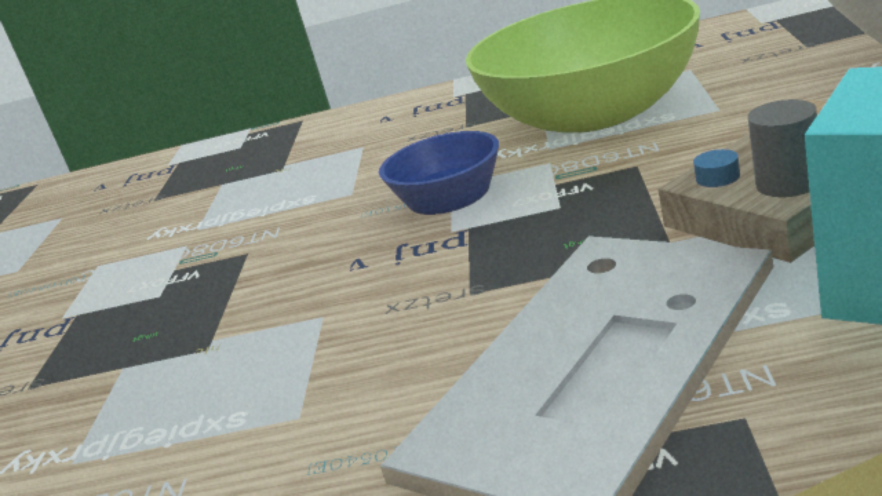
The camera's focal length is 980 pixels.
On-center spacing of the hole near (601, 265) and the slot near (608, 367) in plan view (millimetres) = 74
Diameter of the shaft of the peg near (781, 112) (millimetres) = 27
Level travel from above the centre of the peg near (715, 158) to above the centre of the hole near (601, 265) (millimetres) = 69
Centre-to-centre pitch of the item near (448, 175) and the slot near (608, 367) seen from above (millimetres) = 212
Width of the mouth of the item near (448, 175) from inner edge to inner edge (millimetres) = 62
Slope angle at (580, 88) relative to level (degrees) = 73
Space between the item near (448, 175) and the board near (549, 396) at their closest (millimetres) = 88
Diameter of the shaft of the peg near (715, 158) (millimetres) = 19
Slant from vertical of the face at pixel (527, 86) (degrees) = 11
